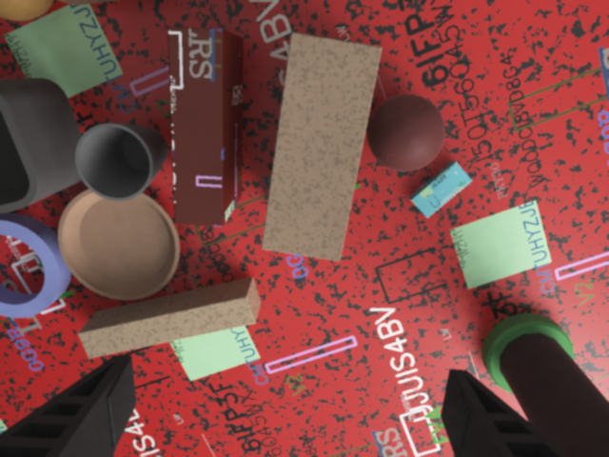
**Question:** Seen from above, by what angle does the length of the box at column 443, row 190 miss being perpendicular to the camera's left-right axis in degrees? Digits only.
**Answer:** 41

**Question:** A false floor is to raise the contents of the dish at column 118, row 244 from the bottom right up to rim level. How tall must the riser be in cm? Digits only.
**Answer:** 1.4

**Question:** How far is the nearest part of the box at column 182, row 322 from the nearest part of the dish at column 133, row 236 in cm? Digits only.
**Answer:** 1.1

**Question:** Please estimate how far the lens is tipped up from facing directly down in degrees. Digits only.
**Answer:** 18

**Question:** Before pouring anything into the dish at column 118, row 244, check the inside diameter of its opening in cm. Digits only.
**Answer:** 11.3

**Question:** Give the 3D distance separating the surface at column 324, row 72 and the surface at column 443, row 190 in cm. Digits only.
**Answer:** 19.0

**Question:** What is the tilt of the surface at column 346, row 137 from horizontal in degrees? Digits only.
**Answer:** 0

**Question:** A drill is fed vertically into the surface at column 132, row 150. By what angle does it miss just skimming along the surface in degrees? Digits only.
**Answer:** 90

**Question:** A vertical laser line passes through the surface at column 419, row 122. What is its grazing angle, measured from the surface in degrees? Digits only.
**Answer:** 66

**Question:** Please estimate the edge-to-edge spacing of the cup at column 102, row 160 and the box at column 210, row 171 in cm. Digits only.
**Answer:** 2.3

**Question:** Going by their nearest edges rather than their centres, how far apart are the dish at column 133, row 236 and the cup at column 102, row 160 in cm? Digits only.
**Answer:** 1.2

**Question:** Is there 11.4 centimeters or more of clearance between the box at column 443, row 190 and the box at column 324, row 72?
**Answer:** Nope.

